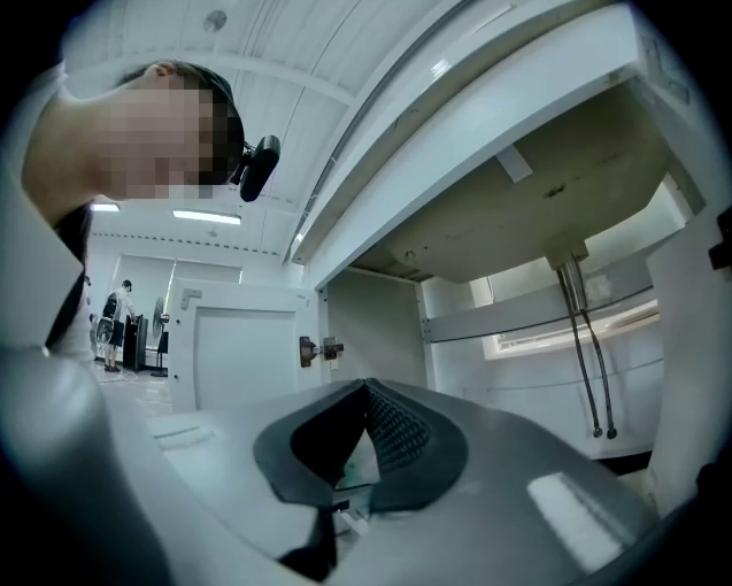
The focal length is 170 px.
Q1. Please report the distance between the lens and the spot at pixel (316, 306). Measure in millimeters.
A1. Close to 368 mm.

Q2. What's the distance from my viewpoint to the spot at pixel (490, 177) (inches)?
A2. Somewhere near 5.6 in.

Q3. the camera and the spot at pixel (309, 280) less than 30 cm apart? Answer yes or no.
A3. No

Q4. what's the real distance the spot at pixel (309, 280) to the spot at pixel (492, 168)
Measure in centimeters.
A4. That's roughly 38.9 cm.

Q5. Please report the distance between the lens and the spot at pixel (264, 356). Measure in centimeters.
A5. Estimated at 29.1 cm.

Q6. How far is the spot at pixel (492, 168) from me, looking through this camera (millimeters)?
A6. 135 mm.

